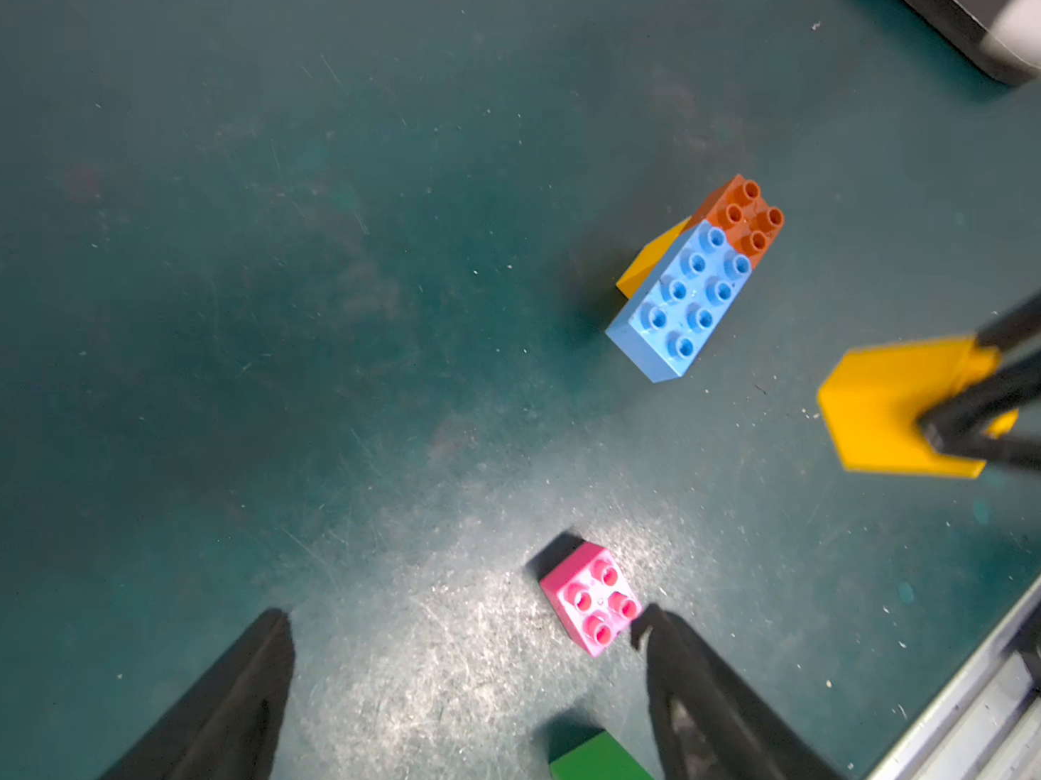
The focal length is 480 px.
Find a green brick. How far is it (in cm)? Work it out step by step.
Location: (598, 776)
Edges: (551, 771), (645, 771)
Apparent span = 645 - 551 = 94 px
Real span ≈ 3.9 cm
Distance = focal length · real span / apparent span = 480 · 3.9 / 94 = 19.9 cm
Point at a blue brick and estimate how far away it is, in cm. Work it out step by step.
Location: (665, 323)
Edges: (635, 363), (728, 243)
Apparent span = √((728 - 635)² + (363 - 243)²) = 152 px
Real span ≈ 6.3 cm
Distance = focal length · real span / apparent span = 480 · 6.3 / 152 = 19.9 cm
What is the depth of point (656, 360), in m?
0.191
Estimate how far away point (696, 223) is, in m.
0.205
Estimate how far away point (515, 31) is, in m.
0.264
